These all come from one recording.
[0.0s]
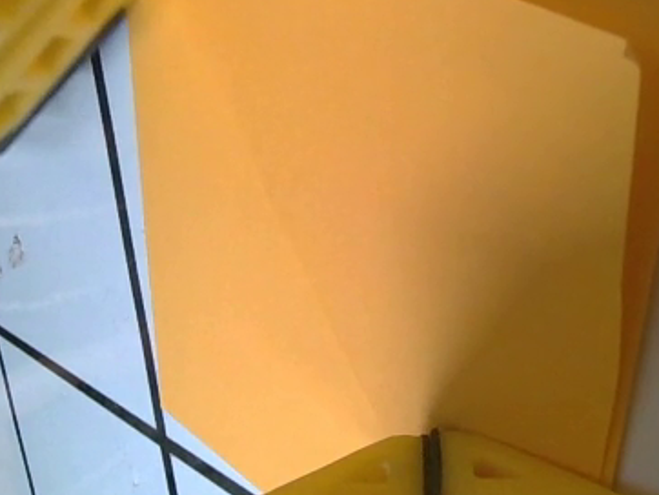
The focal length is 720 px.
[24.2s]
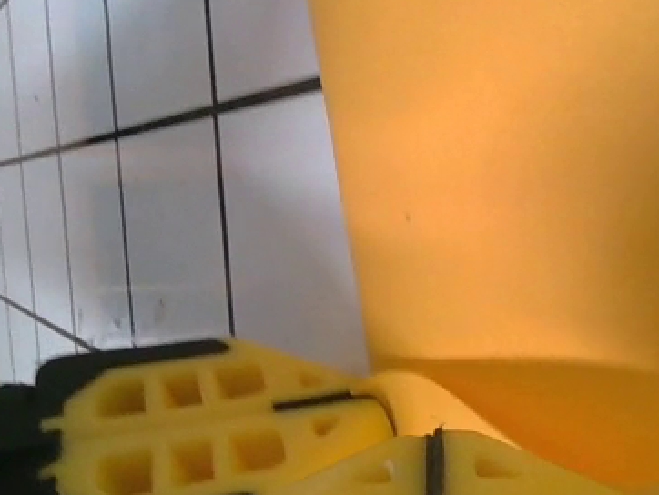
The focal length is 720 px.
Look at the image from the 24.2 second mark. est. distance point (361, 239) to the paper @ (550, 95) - 6 cm
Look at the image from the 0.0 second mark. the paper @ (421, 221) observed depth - 8 cm
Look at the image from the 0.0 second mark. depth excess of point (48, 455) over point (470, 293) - 15 cm
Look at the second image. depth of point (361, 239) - 16 cm
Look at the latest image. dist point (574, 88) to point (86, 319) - 32 cm
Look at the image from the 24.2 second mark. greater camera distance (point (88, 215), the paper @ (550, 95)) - point (88, 215)
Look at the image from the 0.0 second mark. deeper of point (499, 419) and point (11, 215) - point (11, 215)
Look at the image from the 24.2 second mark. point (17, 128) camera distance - 47 cm
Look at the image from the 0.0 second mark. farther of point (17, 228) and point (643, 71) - point (17, 228)
